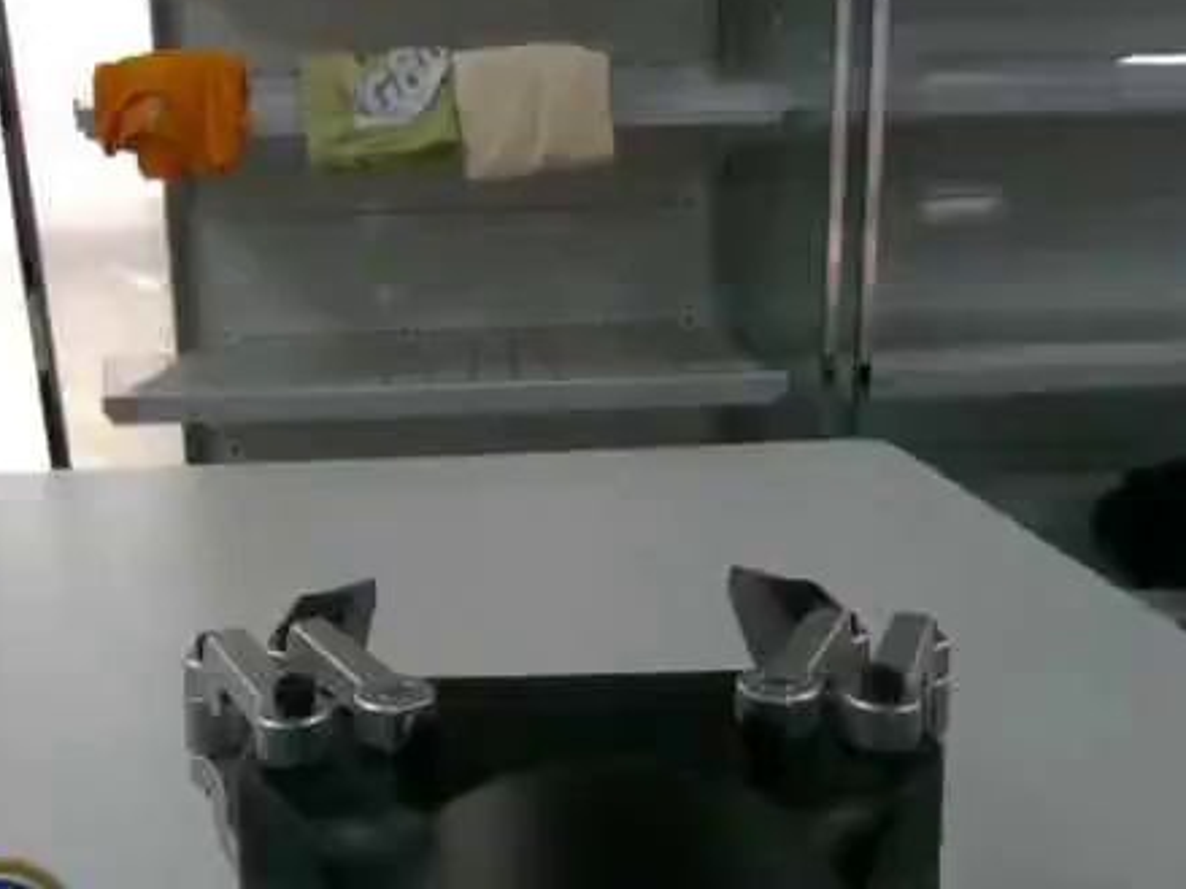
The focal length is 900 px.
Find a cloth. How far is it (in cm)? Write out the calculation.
Pixel: (530, 90)
Edge pixels: (459, 117), (610, 102)
Size in pixels = √((610 - 459)² + (117 - 102)²) = 152 px
Actual size ≈ 18.7 cm
Depth = focal length · actual size / size in pixels = 900 · 18.7 / 152 = 110.7 cm
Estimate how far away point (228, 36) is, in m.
1.461
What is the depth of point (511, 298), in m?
1.533
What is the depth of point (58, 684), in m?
0.353
